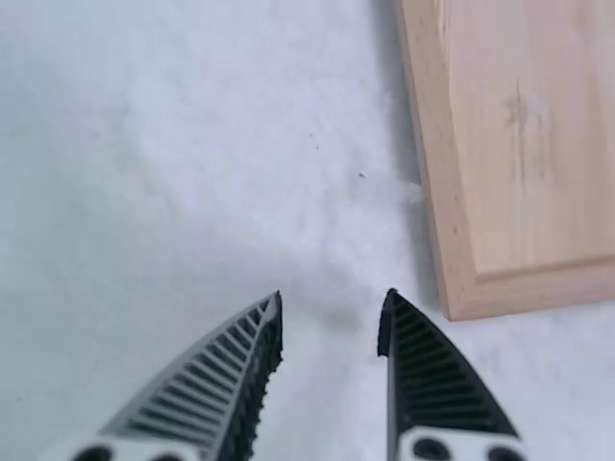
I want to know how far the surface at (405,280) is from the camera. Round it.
14 cm.
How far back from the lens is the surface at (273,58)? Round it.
14 cm.
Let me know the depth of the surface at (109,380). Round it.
15 cm.
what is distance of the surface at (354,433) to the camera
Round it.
14 cm.
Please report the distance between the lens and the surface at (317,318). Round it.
14 cm.
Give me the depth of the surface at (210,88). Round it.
14 cm.
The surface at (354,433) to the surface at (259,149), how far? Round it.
10 cm.
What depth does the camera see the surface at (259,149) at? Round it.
14 cm.
